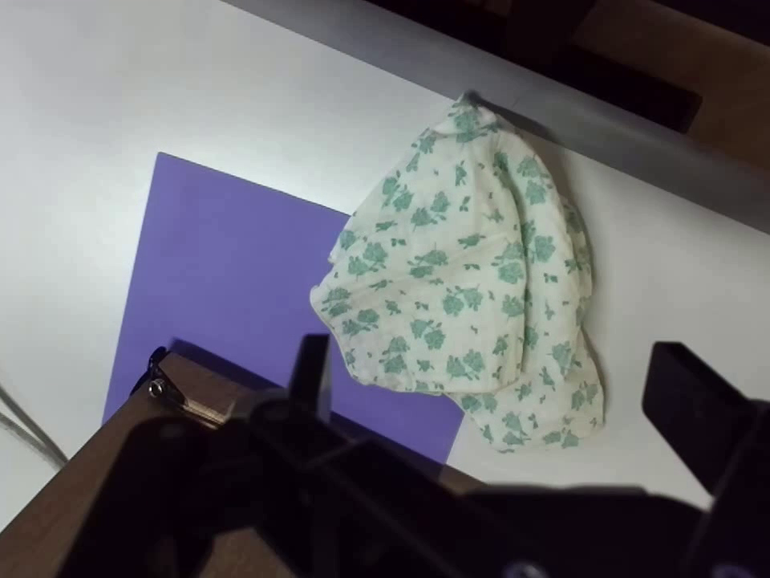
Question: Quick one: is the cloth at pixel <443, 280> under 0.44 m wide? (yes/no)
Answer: Yes.

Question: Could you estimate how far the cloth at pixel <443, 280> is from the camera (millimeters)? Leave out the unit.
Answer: 367

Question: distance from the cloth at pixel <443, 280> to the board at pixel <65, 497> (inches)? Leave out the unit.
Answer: 10.1

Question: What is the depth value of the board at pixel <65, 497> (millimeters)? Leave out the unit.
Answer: 340

